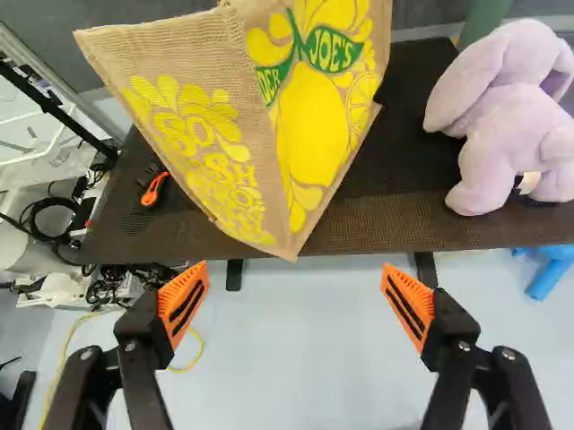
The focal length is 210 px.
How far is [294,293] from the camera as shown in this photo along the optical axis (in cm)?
95.3

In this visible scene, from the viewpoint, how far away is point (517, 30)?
28.6 centimetres

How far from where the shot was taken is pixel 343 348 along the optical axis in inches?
32.97

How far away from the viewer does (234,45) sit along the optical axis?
14.9 centimetres

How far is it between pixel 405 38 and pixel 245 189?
754mm

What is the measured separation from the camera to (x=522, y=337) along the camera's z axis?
76.8 cm

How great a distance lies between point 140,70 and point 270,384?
99.8cm

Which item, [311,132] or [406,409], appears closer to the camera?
[311,132]

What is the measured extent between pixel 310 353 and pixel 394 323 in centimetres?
35.2

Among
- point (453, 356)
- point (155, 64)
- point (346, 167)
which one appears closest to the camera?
point (453, 356)

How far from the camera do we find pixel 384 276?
0.176m

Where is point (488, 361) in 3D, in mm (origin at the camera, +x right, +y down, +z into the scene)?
(94, 67, 101)

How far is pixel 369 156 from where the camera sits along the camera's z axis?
0.463 m

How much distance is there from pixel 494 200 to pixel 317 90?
0.325 m

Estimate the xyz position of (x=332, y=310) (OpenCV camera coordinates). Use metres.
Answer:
(0.156, 0.366, 0.901)

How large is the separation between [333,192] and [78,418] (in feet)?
1.320

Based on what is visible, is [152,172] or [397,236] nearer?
[397,236]

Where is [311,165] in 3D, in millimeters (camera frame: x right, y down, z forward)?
(29, -102, 372)

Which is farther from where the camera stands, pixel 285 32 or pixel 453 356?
pixel 285 32

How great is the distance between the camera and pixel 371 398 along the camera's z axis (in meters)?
0.761

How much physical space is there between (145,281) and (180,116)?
76.3 cm

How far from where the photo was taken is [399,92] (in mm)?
535

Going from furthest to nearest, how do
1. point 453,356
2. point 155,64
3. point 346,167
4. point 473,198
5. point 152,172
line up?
1. point 152,172
2. point 346,167
3. point 473,198
4. point 155,64
5. point 453,356
